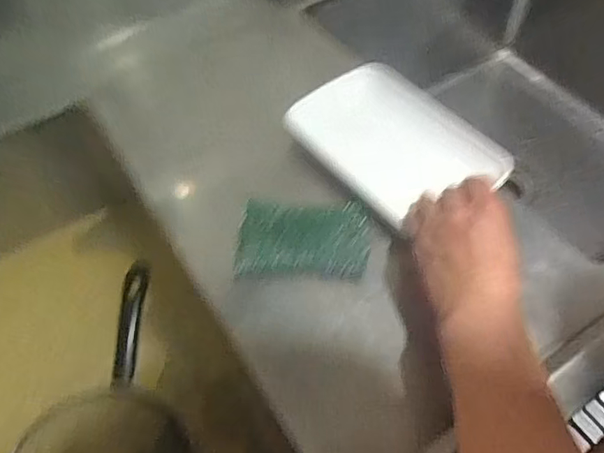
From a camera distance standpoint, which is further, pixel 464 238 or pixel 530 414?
pixel 464 238

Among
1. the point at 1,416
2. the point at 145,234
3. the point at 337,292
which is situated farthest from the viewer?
the point at 145,234

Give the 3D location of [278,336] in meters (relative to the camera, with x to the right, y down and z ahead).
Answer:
(-0.019, 0.092, 0.428)

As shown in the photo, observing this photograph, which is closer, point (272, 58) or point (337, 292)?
point (337, 292)

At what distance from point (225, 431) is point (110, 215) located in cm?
33.4

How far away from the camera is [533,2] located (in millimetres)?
918

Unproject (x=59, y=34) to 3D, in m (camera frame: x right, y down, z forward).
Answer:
(-0.307, -0.243, 0.657)

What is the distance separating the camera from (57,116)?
2.062ft

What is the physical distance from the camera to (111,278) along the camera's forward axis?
2.160 feet

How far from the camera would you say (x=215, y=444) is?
1.894 feet

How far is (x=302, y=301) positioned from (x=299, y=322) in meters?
0.02

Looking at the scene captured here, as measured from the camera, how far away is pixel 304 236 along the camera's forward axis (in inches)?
18.37

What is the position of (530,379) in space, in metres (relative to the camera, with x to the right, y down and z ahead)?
(0.139, 0.093, 0.312)

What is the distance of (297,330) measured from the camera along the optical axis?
43.1cm

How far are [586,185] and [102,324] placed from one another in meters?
0.78

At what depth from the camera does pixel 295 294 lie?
17.68 inches

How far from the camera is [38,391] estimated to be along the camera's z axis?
595mm

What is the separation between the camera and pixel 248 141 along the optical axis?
83.5 cm

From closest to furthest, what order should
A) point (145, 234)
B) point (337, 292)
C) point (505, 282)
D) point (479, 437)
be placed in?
point (479, 437) → point (505, 282) → point (337, 292) → point (145, 234)

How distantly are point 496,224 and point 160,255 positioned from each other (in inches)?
17.43

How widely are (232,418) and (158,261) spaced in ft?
0.72

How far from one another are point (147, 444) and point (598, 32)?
1.02 meters

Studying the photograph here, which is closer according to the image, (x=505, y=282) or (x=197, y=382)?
(x=505, y=282)
